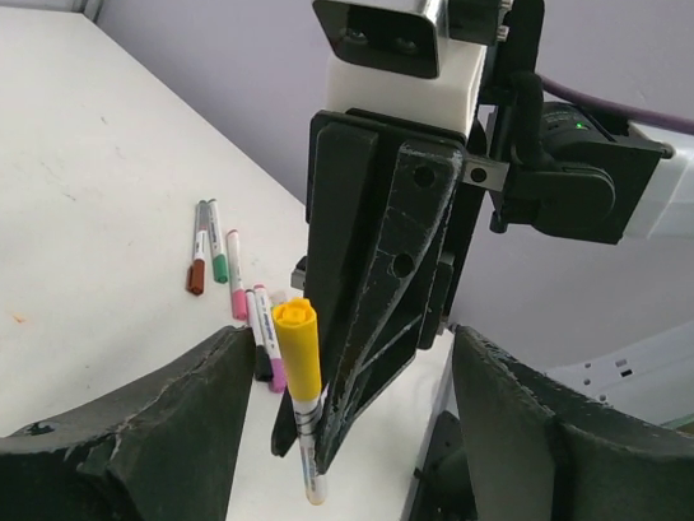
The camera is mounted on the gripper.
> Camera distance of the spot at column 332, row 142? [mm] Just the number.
185
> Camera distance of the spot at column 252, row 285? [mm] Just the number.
524
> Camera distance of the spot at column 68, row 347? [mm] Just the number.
358
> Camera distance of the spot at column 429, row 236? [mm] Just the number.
180
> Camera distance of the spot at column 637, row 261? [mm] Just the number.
638
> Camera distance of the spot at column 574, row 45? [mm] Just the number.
559
